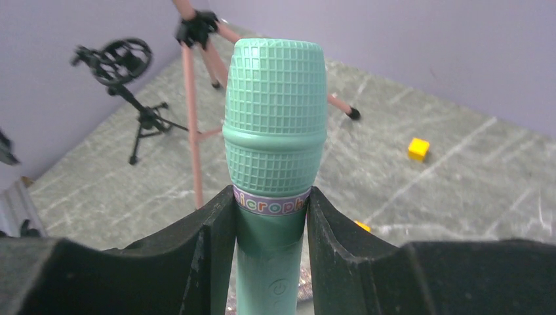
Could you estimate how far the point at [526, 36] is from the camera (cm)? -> 36.6
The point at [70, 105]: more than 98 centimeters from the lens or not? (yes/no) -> No
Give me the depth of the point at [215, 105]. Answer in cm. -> 68.4
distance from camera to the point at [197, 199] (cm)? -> 49.9
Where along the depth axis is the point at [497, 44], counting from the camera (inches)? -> 15.7
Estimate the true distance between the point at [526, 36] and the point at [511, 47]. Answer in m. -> 0.023
